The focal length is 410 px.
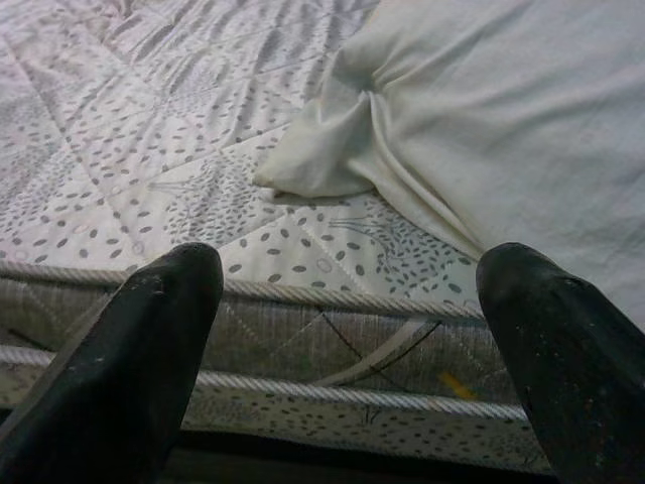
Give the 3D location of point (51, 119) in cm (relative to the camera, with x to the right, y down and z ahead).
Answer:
(-25.8, -11.7, 38.9)

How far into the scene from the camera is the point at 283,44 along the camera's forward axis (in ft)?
1.649

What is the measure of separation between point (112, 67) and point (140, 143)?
16.9 cm

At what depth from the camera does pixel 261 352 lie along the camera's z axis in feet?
0.873

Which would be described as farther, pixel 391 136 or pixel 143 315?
pixel 391 136

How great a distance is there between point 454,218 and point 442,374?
0.099m

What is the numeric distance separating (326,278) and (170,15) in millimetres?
503

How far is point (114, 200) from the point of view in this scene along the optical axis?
0.312 meters

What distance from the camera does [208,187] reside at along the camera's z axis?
322 millimetres

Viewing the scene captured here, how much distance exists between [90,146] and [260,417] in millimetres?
275

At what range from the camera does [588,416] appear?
0.062m

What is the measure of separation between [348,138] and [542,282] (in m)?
0.233

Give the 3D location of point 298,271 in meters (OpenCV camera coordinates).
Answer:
(-0.016, 0.019, 0.267)

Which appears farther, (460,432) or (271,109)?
(271,109)

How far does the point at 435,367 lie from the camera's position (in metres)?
0.257

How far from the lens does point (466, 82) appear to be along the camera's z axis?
23.8cm

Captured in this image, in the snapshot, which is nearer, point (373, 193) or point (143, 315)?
point (143, 315)

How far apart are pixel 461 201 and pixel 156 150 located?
0.841 ft

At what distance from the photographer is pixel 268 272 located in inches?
10.49

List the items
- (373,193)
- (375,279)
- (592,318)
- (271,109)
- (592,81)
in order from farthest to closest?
1. (271,109)
2. (373,193)
3. (375,279)
4. (592,81)
5. (592,318)

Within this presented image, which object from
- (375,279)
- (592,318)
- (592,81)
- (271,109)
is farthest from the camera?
(271,109)

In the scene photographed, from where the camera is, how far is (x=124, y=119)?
0.388 meters

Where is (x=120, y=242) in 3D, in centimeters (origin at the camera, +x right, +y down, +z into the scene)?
(-14.1, 0.0, 28.4)
